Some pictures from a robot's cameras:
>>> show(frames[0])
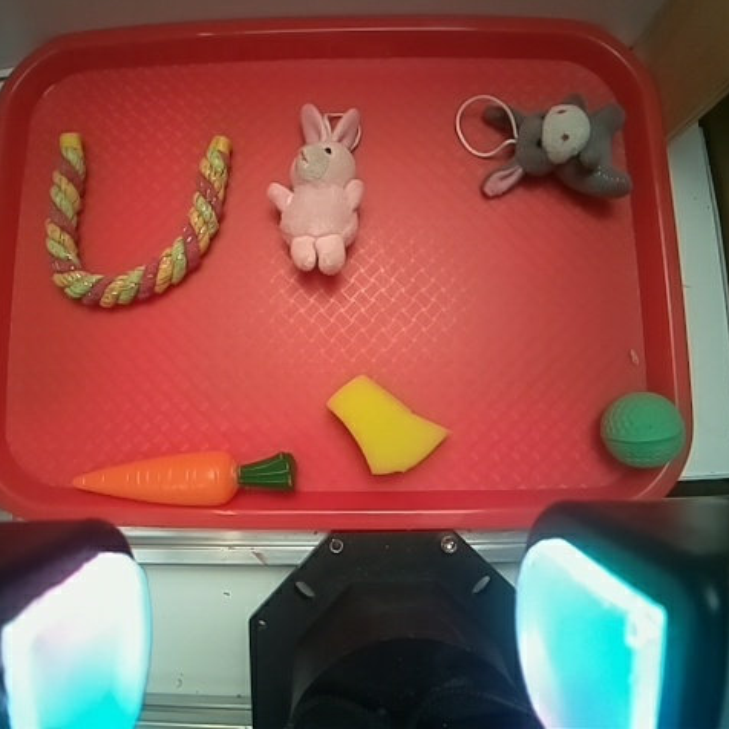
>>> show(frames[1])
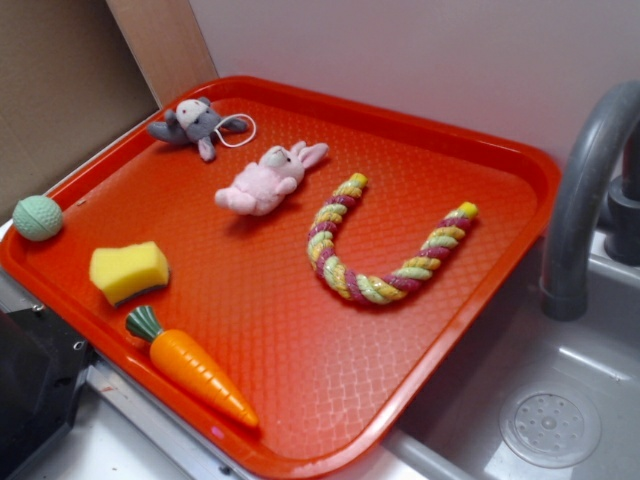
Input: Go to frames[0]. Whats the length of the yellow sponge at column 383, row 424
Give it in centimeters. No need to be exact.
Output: ~6 centimetres
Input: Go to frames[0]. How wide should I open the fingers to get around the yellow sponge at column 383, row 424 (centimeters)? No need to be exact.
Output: ~3 centimetres
